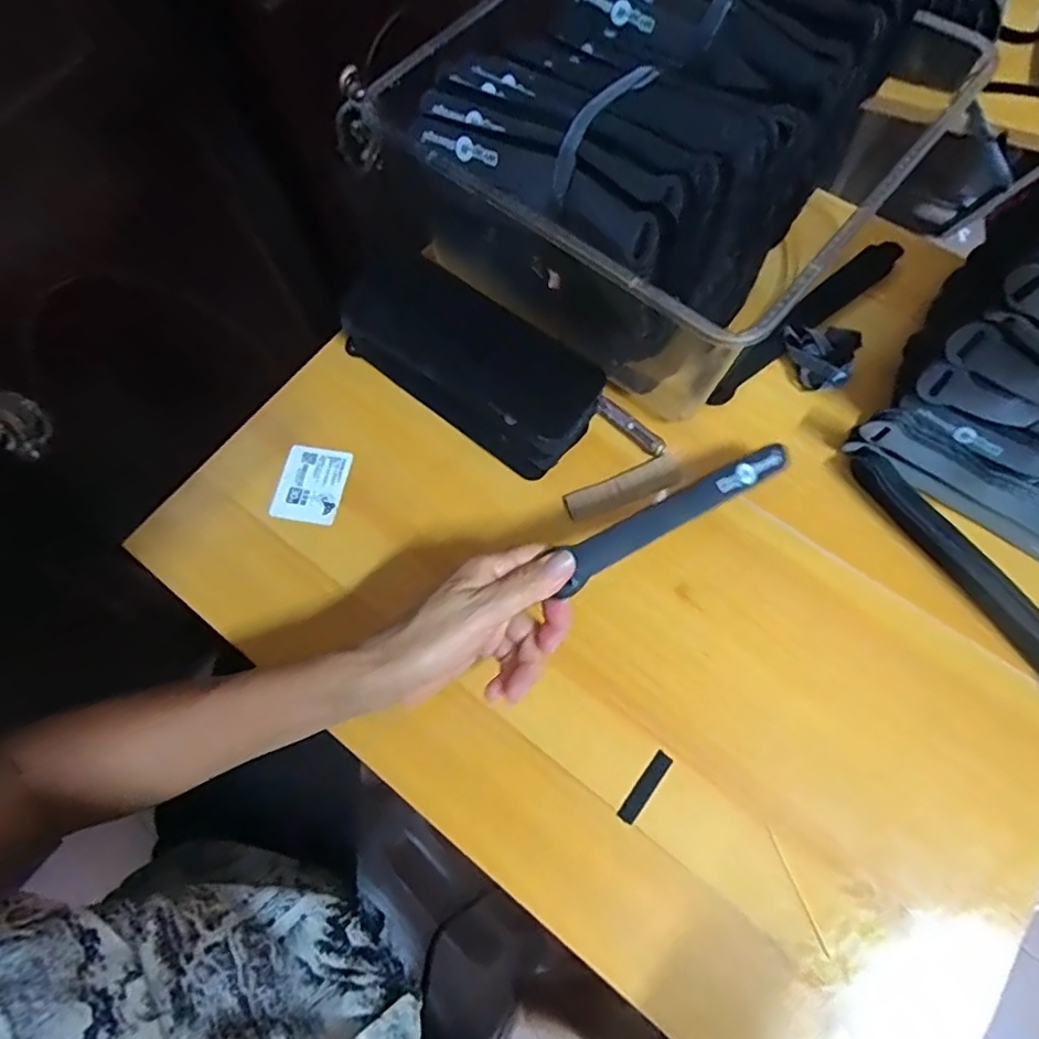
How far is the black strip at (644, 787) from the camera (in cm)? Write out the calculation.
Opposite edges: (667, 754), (622, 821)
Actual size ≈ 5.0 cm
Size in pixels = √((667 − 622)² + (821 − 754)²) = 81 px
Focal length ≈ 620 px
Distance = focal length × actual size ÷ size in pixels = 620 × 5.0 ÷ 81 = 38.3 cm
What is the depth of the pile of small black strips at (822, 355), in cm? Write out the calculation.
Opposite edges: (783, 345), (861, 345)
Actual size ≈ 5.9 cm
Size in pixels = 861 − 783 = 78 px
Distance = focal length × actual size ÷ size in pixels = 620 × 5.9 ÷ 78 = 46.9 cm
